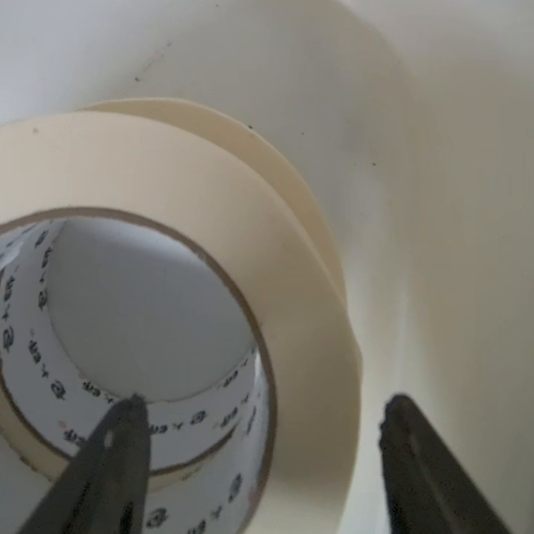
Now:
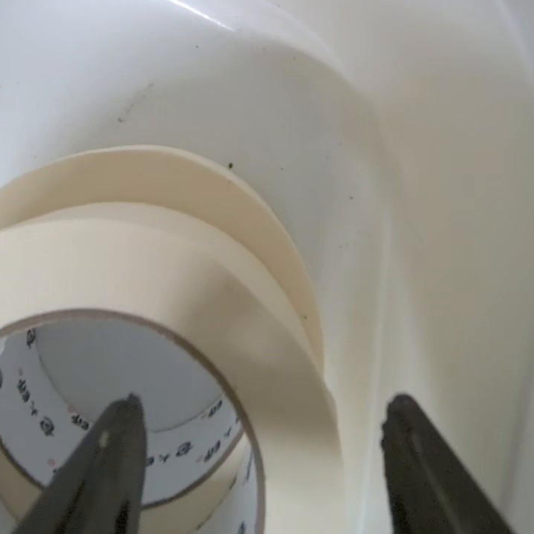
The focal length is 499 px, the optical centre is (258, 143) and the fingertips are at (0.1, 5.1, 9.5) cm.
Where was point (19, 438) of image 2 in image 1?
[29, 398]
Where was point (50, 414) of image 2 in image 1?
[61, 378]
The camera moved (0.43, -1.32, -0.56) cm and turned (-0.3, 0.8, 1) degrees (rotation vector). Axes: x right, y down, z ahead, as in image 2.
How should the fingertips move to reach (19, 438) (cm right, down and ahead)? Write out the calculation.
Match in image 1: (29, 398)
Lens distortion: small, but non-square pixels can throw off triangulation
Depth: about 14.8 cm
Right of the camera: about -7.1 cm
Down from the camera: about 8.2 cm
From the fingertips = (right, down, depth) - fingertips = (-7.1, 8.2, 14.8) - (0.1, 5.1, 9.5) = (-7.2, 3.1, 5.3) cm
Between the fingers? no
